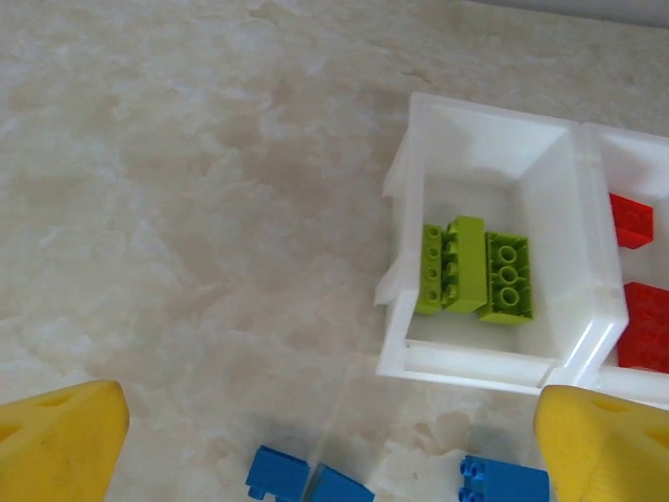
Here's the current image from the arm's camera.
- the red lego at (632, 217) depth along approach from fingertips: 23.7 centimetres
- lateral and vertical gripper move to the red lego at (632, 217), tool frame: right: 24.1 centimetres and down: 4.4 centimetres
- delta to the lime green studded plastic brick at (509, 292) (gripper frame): right: 12.7 centimetres, down: 8.0 centimetres and forward: 18.1 centimetres
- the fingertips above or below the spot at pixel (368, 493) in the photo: above
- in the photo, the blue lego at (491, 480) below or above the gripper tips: below
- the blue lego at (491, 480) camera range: 23.6 centimetres
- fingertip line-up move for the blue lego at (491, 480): right: 9.4 centimetres and down: 15.0 centimetres
